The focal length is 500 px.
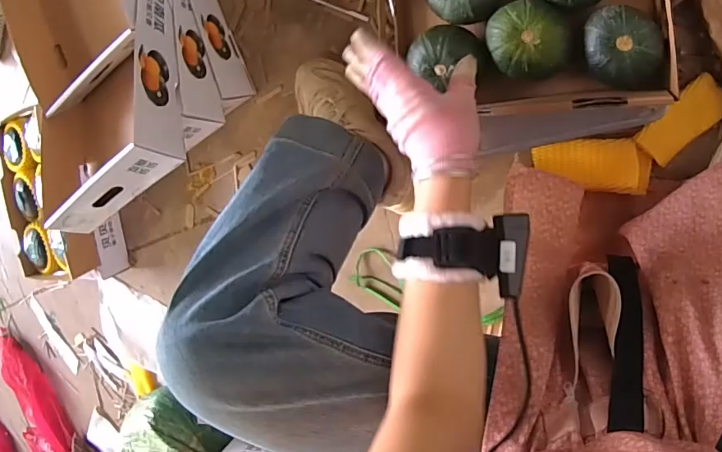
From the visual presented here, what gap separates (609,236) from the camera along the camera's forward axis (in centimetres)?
63.3

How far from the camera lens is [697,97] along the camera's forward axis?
518mm

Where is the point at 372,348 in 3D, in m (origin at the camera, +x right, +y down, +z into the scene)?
(0.007, 0.104, 0.423)

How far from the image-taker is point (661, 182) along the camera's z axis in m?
0.58

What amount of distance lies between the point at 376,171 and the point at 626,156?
1.041 ft

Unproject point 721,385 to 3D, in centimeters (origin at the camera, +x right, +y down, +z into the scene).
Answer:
(29.0, 13.9, 32.2)

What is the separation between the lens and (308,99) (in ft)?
2.27

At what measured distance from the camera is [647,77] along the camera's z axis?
1.409 ft

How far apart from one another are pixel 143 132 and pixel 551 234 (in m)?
0.50

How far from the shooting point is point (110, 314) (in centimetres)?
108.3

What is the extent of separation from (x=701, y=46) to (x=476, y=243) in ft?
1.43

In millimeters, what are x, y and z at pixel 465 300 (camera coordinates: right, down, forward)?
(80, 58, 382)

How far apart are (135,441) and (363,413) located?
0.89 m

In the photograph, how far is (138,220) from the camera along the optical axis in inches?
38.13

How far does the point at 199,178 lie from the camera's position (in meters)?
0.88

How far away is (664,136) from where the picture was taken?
1.827 ft
